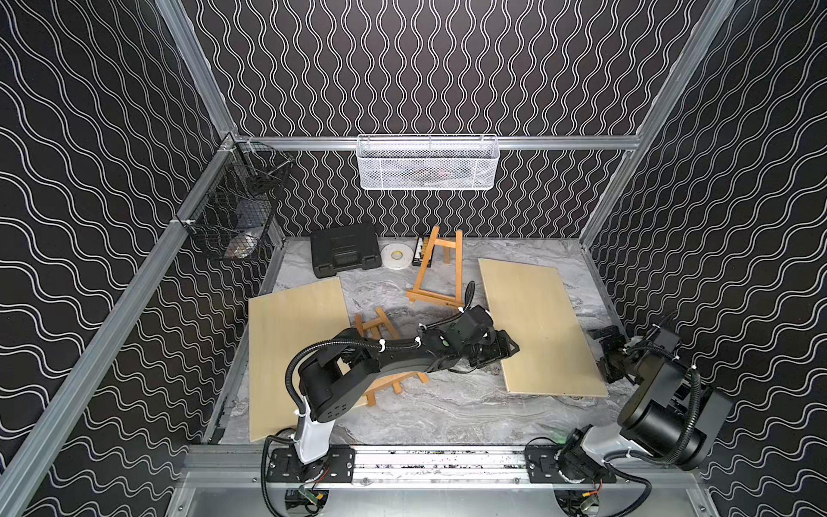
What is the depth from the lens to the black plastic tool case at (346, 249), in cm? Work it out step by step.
Edges: (313, 255), (378, 243)
True size ≈ 23.1 cm
Size in pixels = sqrt((378 - 313)^2 + (255 - 243)^2) = 66 px
Focal length ≈ 320 px
Distance from the camera = focal length * true size / size in pixels = 320 * 23.1 / 66 = 112.0 cm
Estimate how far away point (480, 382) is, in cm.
89.2
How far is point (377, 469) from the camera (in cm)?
76.4
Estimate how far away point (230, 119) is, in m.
0.904
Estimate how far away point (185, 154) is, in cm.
76.8
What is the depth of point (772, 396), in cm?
58.7
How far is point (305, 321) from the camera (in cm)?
99.2
